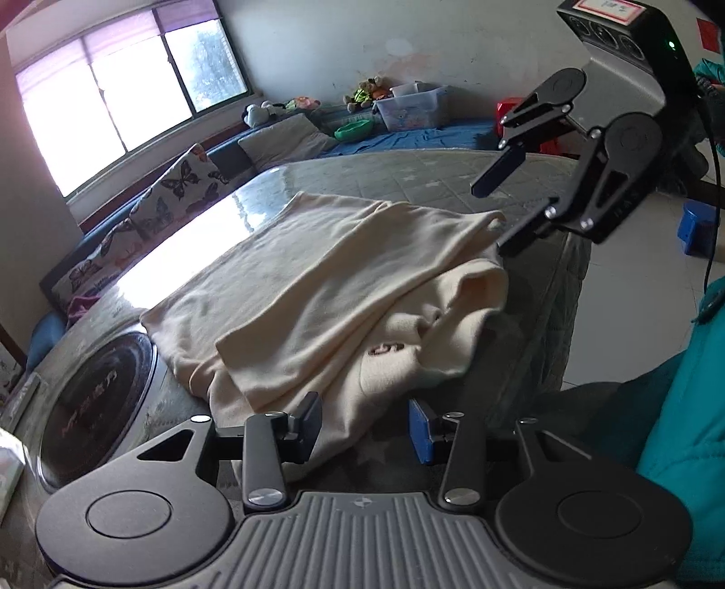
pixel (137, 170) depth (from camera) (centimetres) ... 202.2
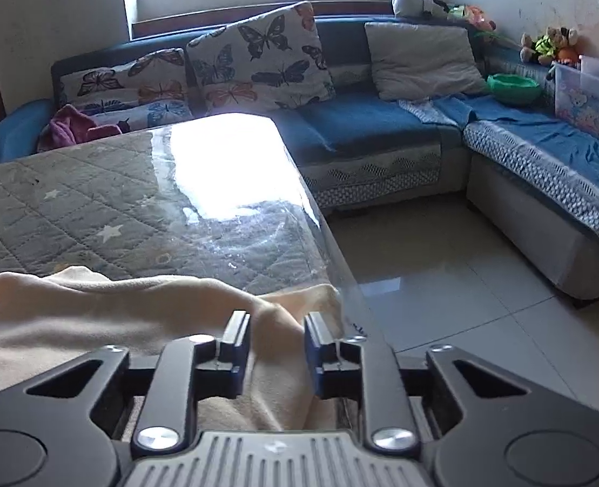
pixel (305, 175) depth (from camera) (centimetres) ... 139.2
